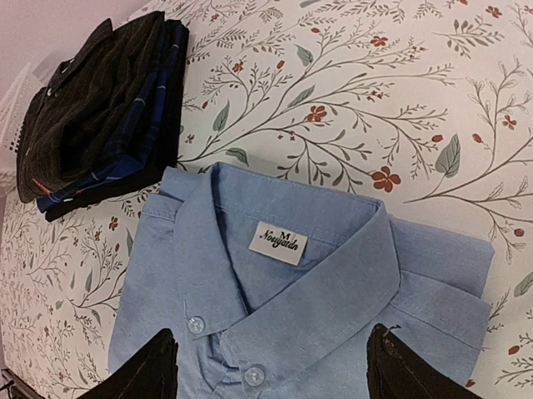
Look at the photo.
(1) If the right half of the photo were blacked out, could you still see the part of the pinstripe cloth at (72, 116)?
[A] yes
[B] no
Solution: [A]
(2) Facing the same way as the lens, would the pinstripe cloth at (72, 116) be off to your left or right?
[A] left
[B] right
Solution: [A]
